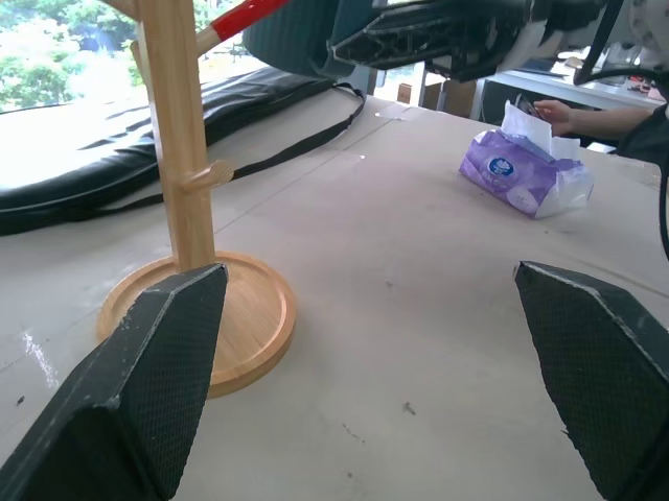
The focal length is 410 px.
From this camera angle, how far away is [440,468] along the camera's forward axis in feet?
0.662

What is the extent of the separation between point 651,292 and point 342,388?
0.281 meters

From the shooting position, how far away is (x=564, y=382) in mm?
77

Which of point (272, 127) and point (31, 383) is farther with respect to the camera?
point (272, 127)

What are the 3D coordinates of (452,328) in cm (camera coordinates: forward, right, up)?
(28.5, 8.1, -5.3)

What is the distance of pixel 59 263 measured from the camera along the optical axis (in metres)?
0.307

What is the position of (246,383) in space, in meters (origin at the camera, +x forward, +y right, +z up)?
(0.232, -0.050, -0.074)

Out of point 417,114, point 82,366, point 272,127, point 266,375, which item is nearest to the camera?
point 82,366

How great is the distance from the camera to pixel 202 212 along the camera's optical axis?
0.213 meters

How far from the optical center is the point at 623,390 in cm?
6.3

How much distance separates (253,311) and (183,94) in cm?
14.2

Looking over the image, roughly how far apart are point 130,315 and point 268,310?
0.202 metres

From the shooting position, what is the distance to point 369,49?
212 mm

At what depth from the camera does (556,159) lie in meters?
0.419

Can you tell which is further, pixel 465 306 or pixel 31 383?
pixel 465 306

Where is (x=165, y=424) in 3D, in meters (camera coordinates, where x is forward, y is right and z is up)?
(0.066, -0.027, -0.028)

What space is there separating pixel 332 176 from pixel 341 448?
1.058 ft

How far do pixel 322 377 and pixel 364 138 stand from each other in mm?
410

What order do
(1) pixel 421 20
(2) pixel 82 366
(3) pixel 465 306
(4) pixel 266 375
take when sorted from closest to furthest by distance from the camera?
(2) pixel 82 366 → (1) pixel 421 20 → (4) pixel 266 375 → (3) pixel 465 306

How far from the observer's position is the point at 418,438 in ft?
0.703

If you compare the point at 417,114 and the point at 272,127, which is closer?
the point at 272,127

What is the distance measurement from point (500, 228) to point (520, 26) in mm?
219

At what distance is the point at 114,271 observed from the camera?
306mm
